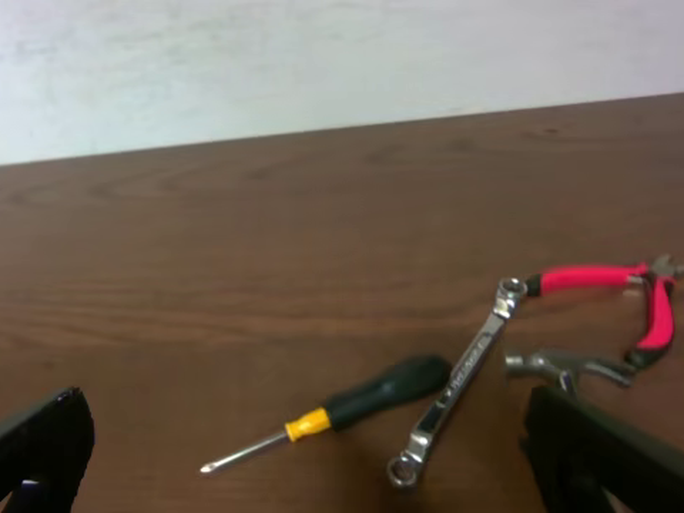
Query: What lateral offset separates the screwdriver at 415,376 from the gripper's fingertips (centimeters)? Round it. Just the number. Use signs: + is right.
Result: +6
Query: Does the silver wrench at 406,465 lie on the left-hand or right-hand side of the gripper?
Result: right
